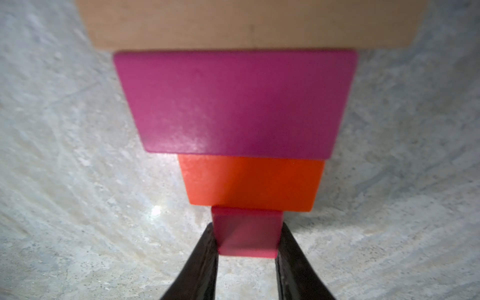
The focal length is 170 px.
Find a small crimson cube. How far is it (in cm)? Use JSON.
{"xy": [248, 238], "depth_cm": 8.2}
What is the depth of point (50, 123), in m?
0.07
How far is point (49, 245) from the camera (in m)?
0.11
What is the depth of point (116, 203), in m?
0.09
